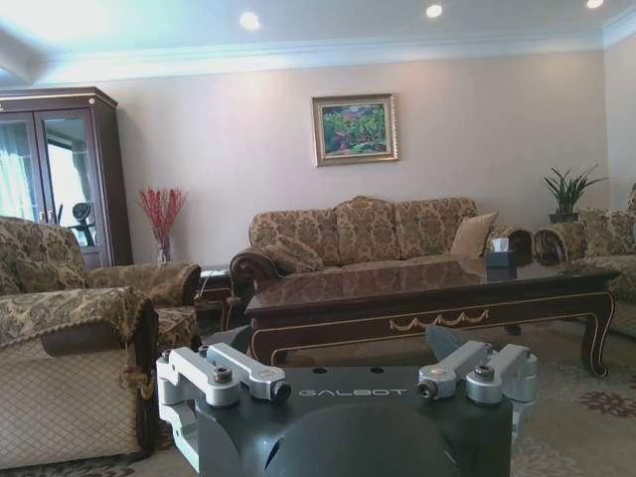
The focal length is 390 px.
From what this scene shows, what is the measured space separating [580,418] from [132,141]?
3787 mm

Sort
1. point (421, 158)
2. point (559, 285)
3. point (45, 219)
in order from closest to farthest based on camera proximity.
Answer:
point (559, 285) → point (45, 219) → point (421, 158)

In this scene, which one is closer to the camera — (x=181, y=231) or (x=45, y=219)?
(x=45, y=219)

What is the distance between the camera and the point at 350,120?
3.719 meters

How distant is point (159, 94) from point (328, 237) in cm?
203.0

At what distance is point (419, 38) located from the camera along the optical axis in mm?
3715

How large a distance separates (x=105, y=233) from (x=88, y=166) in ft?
1.828

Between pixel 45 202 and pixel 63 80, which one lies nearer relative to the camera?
pixel 45 202

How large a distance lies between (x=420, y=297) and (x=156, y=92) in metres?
3.138

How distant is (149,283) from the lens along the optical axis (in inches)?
86.46

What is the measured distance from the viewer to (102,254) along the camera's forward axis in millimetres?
3211

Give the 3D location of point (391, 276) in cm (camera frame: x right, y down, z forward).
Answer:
(38.7, 17.8, 214.1)

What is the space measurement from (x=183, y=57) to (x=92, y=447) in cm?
328.3

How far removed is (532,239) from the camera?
2949mm

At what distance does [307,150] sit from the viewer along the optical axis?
3.706 metres

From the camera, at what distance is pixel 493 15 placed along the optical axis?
345.4cm

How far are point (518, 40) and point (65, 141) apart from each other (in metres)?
4.248

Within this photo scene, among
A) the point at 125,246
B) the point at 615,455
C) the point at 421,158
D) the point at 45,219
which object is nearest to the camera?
the point at 615,455

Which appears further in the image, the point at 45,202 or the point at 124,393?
the point at 45,202

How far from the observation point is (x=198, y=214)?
365.1 cm

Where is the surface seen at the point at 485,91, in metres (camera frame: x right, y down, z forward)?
(1.621, -1.495, 3.815)

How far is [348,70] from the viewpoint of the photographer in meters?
3.700

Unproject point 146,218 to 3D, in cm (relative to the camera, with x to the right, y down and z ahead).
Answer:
(-160.7, -24.2, 361.3)
